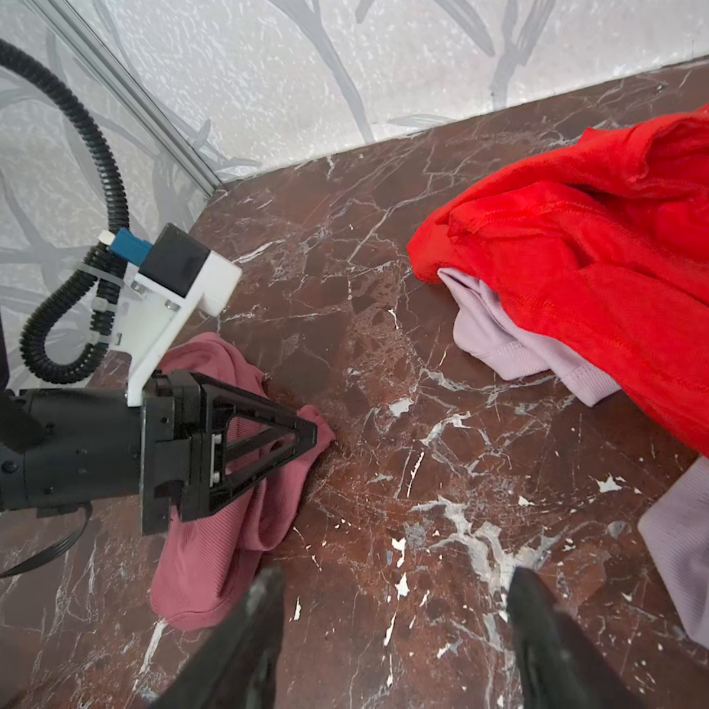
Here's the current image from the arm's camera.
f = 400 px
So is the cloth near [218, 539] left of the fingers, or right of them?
left
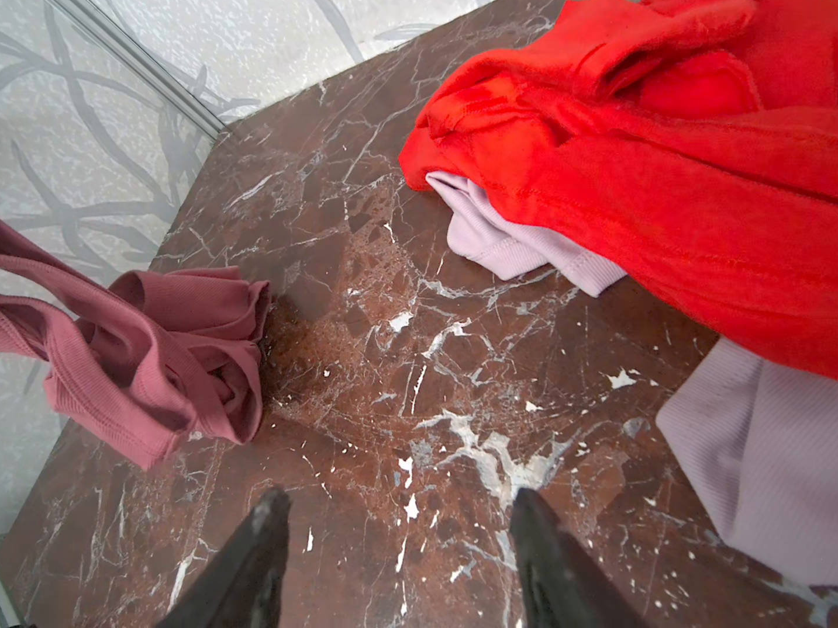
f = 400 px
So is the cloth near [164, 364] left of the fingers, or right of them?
left
